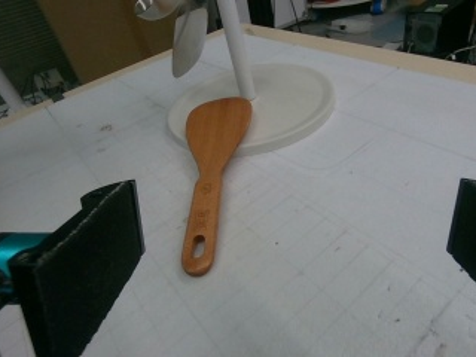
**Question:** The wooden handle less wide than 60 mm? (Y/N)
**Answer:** Y

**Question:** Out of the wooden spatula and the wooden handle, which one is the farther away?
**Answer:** The wooden spatula

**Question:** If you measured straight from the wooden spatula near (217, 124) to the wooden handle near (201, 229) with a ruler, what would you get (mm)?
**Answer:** 140 mm

